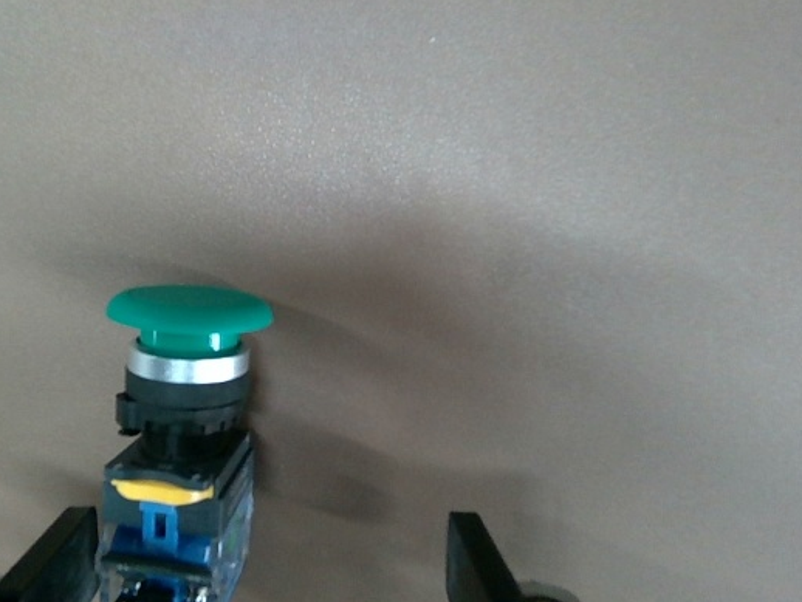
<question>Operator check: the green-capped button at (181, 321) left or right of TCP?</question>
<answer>Left.</answer>
